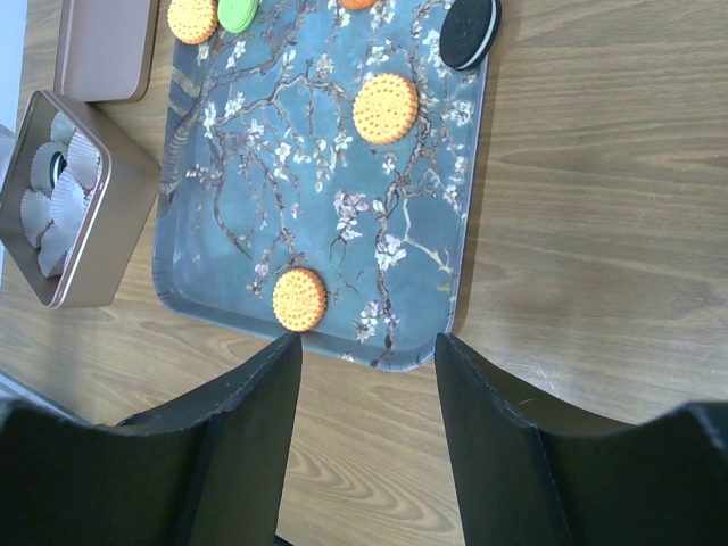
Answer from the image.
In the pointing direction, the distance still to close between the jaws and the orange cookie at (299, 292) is 4.8 inches.
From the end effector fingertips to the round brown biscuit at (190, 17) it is 15.6 inches.
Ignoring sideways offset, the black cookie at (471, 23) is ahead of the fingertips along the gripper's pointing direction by 8.0 inches.
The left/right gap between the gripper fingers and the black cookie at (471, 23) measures 2.5 inches to the right.
